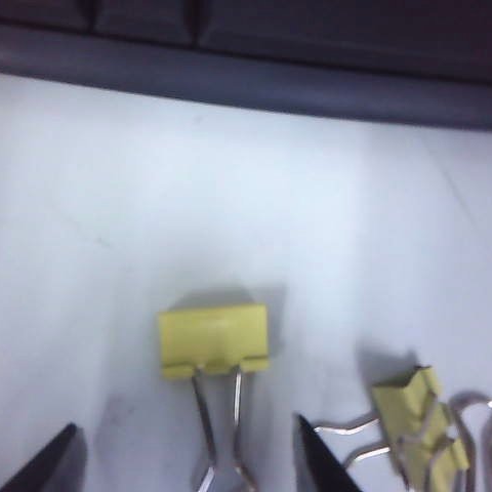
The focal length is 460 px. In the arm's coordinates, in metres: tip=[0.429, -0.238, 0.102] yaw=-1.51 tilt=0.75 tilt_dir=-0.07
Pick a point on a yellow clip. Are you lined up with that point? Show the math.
Yellow clip: at (213, 340)
Where the gripper would land if it went straight down: (185, 424)
Gap right in the image ≈ 0.004 m
Gap up in the image ≈ 0.019 m
Image right, in the arm's axes = (cos(yaw), sin(yaw)) = (cos(-1.51), sin(-1.51)) = (0.061, -0.998)
Image up, in the arm's axes = (-sin(yaw), cos(yaw)) = (0.998, 0.061)
Move = gap right × image right + gap up × image up = 0.004 × (0.061, -0.998) + 0.019 × (0.998, 0.061) = (0.019, -0.003) m
New position = tip + move = (0.429, -0.238) + (0.019, -0.003) = (0.448, -0.241) m
Distance to move = √(0.019² + (-0.003)²) = 0.019 m
Lined up (within 0.02 m)? 0.019 < 0.02, so yes
